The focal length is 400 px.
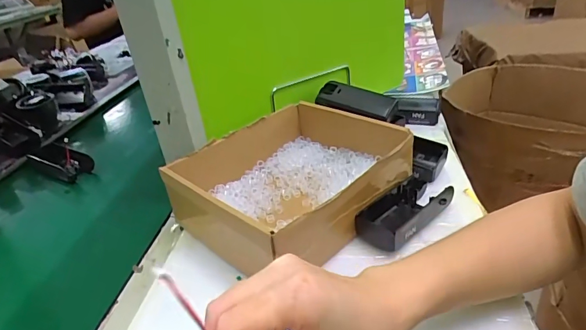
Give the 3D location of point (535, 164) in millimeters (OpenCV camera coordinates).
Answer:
(621, -1, 1037)

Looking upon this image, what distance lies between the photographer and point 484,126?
1.06m

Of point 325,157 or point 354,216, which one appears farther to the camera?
point 325,157

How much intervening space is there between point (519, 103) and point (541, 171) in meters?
0.42

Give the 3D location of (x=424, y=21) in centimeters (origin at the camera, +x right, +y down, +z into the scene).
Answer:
(32.8, -36.0, 101.2)

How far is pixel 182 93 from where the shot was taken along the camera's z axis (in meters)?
0.43

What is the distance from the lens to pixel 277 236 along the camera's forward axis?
11.92 inches

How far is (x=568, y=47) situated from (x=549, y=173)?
0.48 m

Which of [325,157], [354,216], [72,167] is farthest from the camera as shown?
[72,167]

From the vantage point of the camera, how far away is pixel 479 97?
52.62 inches

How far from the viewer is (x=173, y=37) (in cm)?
41.4

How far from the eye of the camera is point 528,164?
1.04 metres

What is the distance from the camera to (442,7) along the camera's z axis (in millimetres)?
2497

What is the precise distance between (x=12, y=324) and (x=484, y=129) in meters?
1.10

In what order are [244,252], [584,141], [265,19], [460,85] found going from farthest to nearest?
1. [460,85]
2. [584,141]
3. [265,19]
4. [244,252]

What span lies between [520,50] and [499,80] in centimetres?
10.5

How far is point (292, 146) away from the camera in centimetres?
51.6

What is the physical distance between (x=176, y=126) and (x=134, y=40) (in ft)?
0.32

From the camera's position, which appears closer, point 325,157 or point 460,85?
point 325,157

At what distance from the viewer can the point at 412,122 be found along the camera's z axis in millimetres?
573

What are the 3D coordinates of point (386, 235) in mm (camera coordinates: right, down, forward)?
(83, 63, 359)

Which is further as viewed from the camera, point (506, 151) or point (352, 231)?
point (506, 151)

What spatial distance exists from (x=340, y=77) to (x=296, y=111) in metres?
0.14
